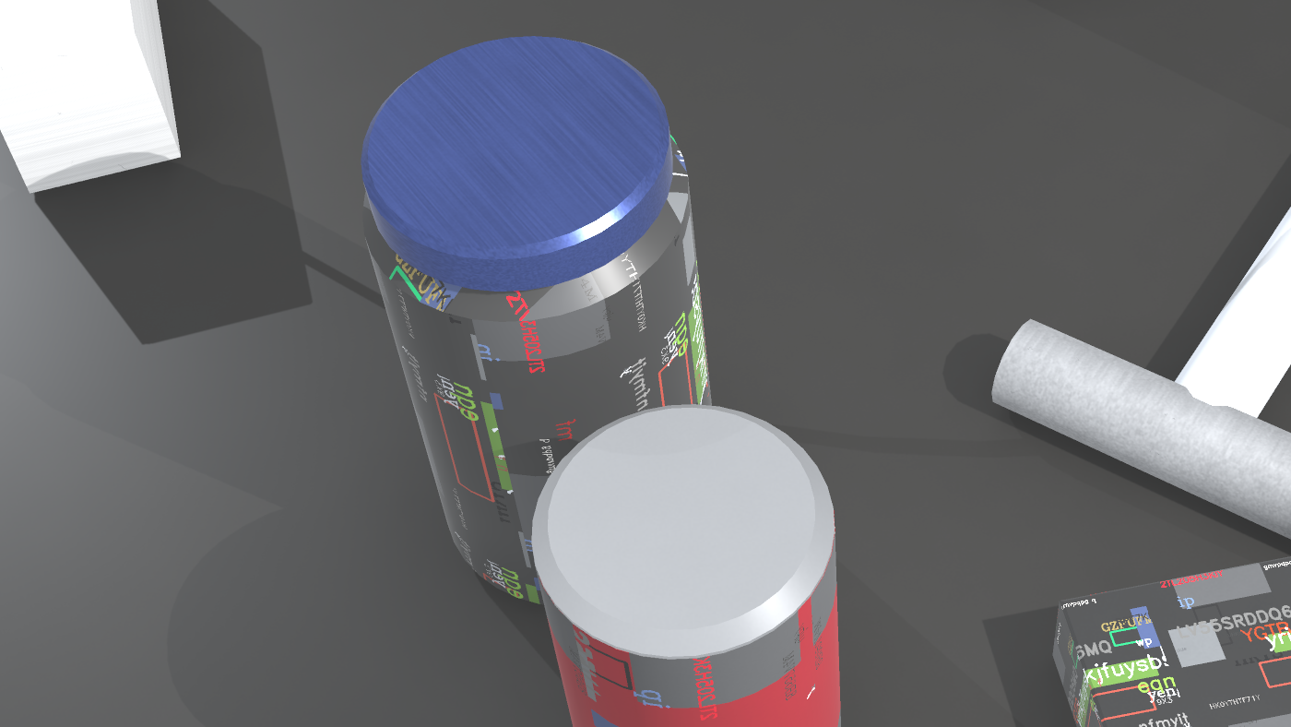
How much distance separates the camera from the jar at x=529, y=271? around 469 mm
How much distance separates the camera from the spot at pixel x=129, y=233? around 686 mm
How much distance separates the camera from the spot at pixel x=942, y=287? around 641 mm
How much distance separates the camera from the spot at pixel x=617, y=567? around 441 mm
